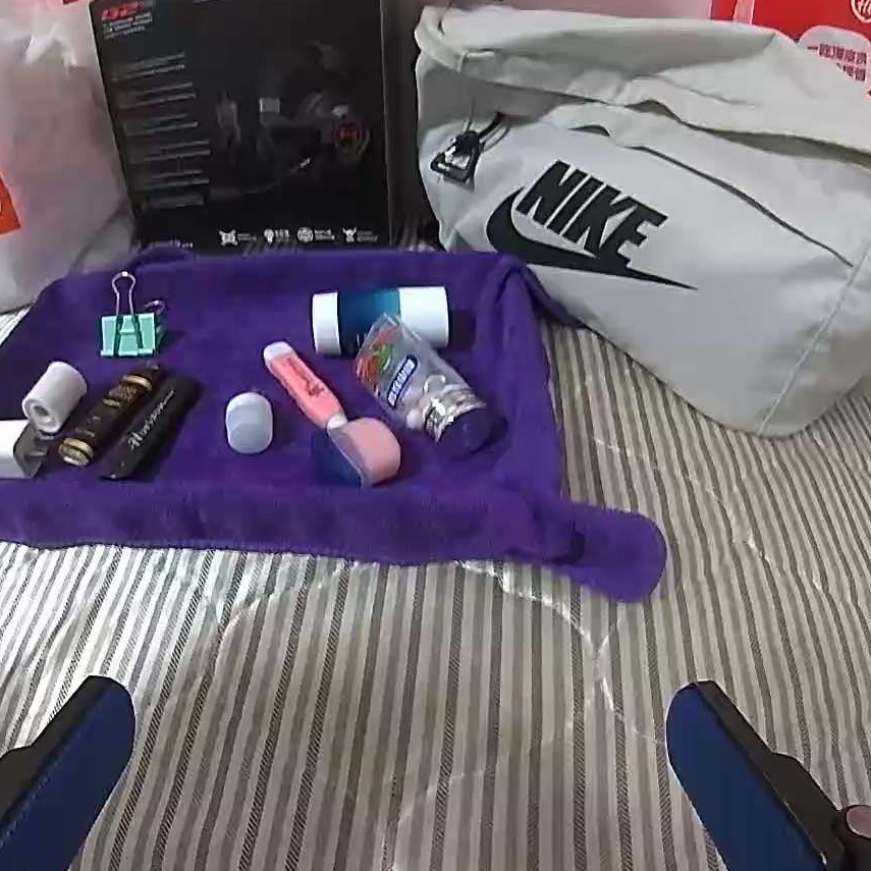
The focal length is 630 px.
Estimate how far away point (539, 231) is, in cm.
33.6
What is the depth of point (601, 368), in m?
0.35
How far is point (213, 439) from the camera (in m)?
0.31
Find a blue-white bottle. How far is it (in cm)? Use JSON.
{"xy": [386, 328], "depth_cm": 30.7}
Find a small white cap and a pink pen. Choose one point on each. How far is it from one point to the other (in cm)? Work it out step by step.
Small white cap: pixel (248, 424), depth ≈ 29.4 cm
Pink pen: pixel (309, 387), depth ≈ 31.7 cm
Offset across the image ≈ 3.4 cm
Depth offset = 31.7 − 29.4 = 2.3 cm
Straight-line distance = √(offset across the image² + depth offset²) = √(3.4² + 2.3²) = 4.1 cm
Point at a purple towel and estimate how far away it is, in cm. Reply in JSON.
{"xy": [223, 512], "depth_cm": 25.0}
